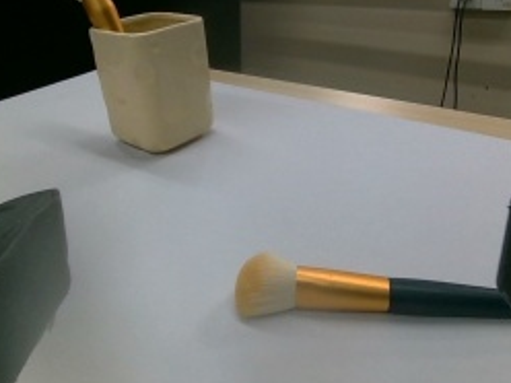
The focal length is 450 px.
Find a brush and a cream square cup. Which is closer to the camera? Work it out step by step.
Brush: pixel (281, 287), depth ≈ 22.1 cm
Cream square cup: pixel (151, 58), depth ≈ 35.8 cm
Depths: 22.1 < 35.8
Closer: brush
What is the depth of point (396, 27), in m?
1.437
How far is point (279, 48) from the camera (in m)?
1.723
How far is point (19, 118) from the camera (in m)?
0.516
